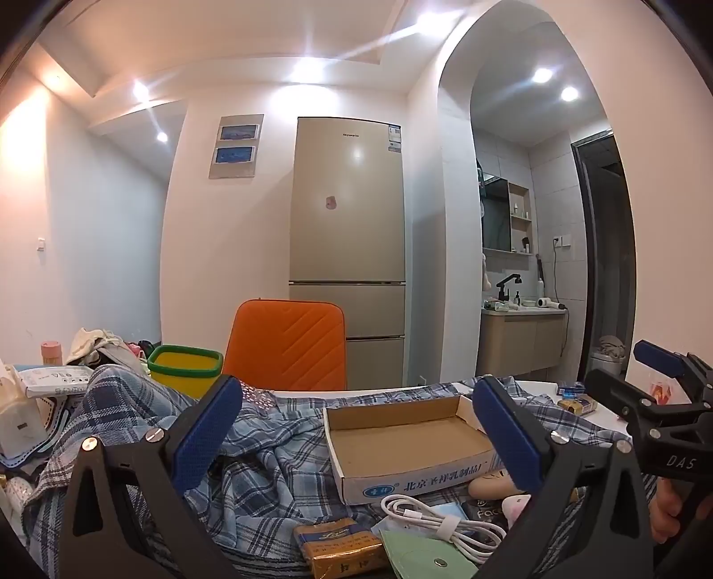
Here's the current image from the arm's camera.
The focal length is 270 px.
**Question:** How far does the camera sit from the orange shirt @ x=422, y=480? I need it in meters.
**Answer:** orange shirt not found

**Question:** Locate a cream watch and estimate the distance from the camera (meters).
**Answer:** not in the image

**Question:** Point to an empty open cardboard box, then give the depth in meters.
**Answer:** x=410, y=441, 0.36 m

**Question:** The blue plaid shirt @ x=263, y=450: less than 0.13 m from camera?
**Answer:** nope

